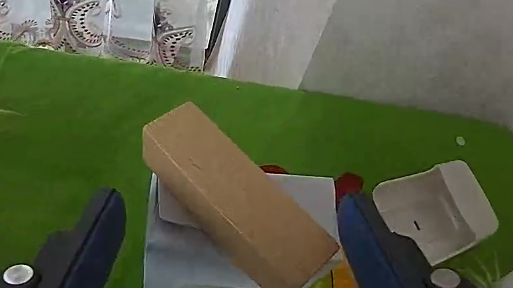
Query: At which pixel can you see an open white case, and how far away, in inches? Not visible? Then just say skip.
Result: (436, 222), 9.2 inches
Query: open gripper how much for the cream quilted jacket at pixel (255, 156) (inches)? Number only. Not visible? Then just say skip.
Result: skip
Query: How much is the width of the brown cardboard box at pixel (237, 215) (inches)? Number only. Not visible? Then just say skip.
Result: 1.0
